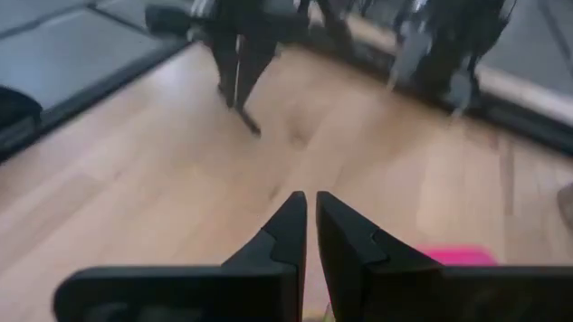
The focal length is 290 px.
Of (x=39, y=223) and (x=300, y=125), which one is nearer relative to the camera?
(x=39, y=223)

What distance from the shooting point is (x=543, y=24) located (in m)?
3.589

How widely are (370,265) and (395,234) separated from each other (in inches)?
10.04

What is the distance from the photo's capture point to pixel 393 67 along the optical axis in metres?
0.463

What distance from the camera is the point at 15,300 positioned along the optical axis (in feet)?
0.664

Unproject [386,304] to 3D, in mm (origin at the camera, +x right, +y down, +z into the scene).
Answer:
(18, 26, 54)

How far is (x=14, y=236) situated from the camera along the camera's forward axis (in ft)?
0.751

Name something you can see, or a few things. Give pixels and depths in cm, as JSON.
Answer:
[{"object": "black pen", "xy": [245, 118], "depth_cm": 36.3}]

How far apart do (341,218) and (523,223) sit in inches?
14.17

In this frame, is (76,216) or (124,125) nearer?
(76,216)

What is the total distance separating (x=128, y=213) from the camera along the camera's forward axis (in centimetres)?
25.7

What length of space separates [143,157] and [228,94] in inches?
4.54

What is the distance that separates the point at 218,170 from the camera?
305 mm

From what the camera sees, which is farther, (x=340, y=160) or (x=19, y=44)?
(x=19, y=44)

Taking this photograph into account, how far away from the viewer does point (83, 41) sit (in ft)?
5.817

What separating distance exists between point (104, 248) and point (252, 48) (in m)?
0.228

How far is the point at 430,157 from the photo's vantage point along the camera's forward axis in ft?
1.233

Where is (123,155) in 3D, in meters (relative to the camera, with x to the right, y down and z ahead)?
(-0.165, -0.006, 0.296)
